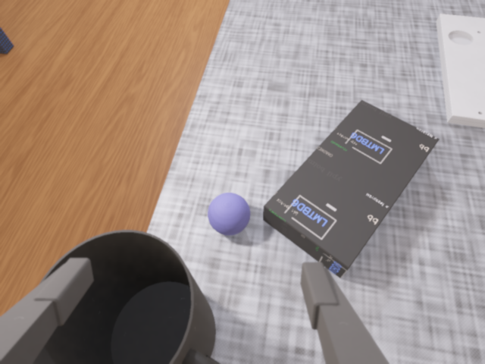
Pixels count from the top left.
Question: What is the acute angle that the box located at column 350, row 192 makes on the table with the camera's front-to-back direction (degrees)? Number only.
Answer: 44

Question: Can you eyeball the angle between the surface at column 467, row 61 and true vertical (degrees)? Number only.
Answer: 90

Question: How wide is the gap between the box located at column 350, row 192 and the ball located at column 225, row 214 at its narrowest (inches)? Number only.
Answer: 0.5

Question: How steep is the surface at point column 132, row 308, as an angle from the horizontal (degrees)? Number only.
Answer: 0

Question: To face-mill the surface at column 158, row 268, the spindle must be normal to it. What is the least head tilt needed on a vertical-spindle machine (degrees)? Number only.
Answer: 90

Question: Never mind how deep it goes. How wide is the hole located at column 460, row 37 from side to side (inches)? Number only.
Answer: 1.3

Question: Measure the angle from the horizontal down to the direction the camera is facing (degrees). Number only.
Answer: 58

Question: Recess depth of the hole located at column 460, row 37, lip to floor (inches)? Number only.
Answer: 0.2

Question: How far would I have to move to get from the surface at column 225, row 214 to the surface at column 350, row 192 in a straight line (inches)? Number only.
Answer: 4.5

